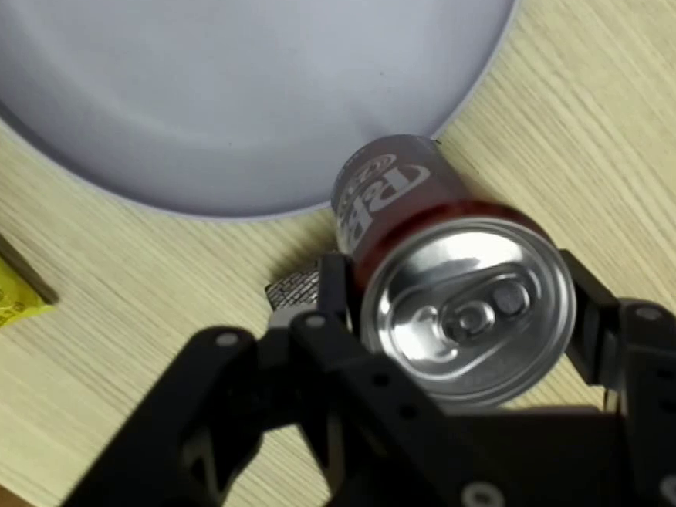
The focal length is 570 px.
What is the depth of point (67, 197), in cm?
29.4
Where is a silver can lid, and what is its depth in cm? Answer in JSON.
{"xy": [469, 305], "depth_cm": 14.3}
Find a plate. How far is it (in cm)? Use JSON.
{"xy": [198, 73], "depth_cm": 26.3}
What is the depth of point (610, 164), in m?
0.284
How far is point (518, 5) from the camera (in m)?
0.245
